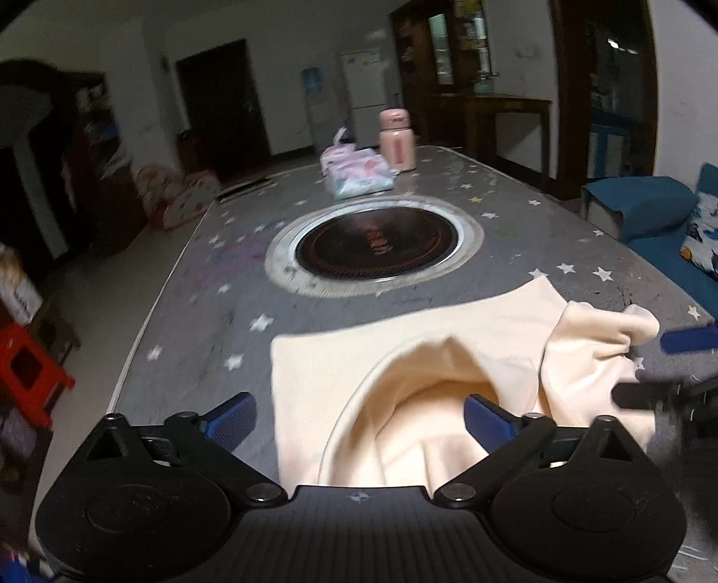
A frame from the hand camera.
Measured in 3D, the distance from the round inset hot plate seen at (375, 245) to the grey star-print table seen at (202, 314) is 9.8 inches.
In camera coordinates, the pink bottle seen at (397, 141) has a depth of 26.4 inches.
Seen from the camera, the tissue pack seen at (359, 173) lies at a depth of 23.6 inches.
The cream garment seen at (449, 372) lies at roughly 8.0 inches from the camera.
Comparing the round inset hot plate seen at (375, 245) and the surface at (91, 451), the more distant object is the round inset hot plate seen at (375, 245).
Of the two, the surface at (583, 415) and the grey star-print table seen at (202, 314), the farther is the grey star-print table seen at (202, 314).
